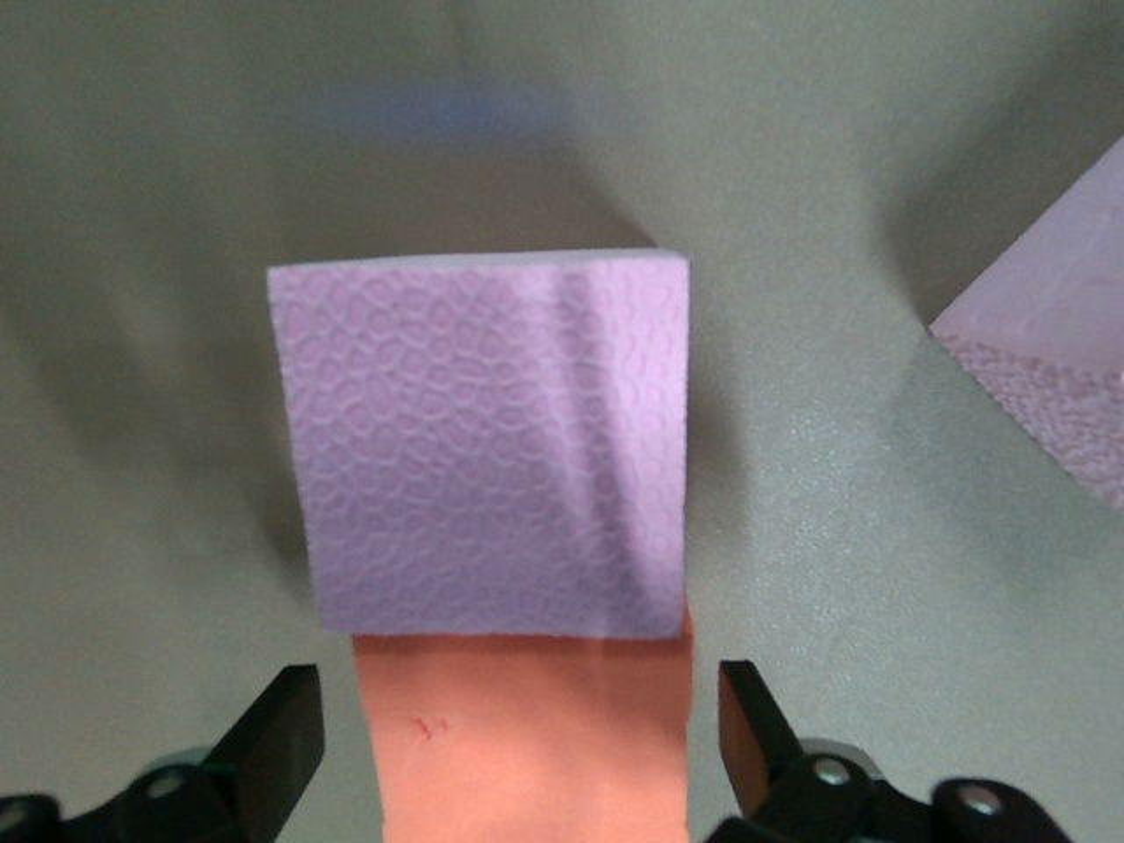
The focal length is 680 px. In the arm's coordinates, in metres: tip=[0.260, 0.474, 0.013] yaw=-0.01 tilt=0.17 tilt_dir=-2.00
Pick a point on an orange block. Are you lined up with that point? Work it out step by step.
Orange block: at (513, 738)
Spot straight below the gripper: (521, 671)
Gap right in the picture ≈ 0.003 m
Gap up in the picture ≈ 0.009 m (measured in the arm's xy plane; from this camera angle, the point appears below the landing spot)
Picture right, in the arm's axes = (cos(yaw), sin(yaw)) = (cos(-0.01), sin(-0.01)) = (1.000, -0.010)
Picture up, in the arm's axes = (-sin(yaw), cos(yaw)) = (0.010, 1.000)
Move = gap right · picture right + gap up · picture up = 0.003 · (1.000, -0.010) + 0.009 · (0.010, 1.000) = (0.003, 0.009) m
New position = tip + move = (0.260, 0.474) + (0.003, 0.009) = (0.263, 0.483) m
Length of the move = √(0.003² + 0.009²) = 0.009 m
Lined up (within 0.02 m)? 0.009 < 0.02, so yes
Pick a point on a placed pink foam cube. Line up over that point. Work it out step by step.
Placed pink foam cube: at (485, 404)
Spot straight below the gripper: (521, 671)
Gap right in the picture ≈ 0.001 m
Gap up in the picture ≈ 0.077 m
Picture right, in the arm's axes = (cos(yaw), sin(yaw)) = (cos(-0.01), sin(-0.01)) = (1.000, -0.010)
Picture up, in the arm's axes = (-sin(yaw), cos(yaw)) = (0.010, 1.000)
Move = gap right · picture right + gap up · picture up = 0.001 · (1.000, -0.010) + 0.077 · (0.010, 1.000) = (0.002, 0.077) m
New position = tip + move = (0.260, 0.474) + (0.002, 0.077) = (0.262, 0.551) m
Length of the move = √(0.002² + 0.077²) = 0.077 m
Already lined up (within 0.02 m)? 0.077 ≥ 0.02, so no
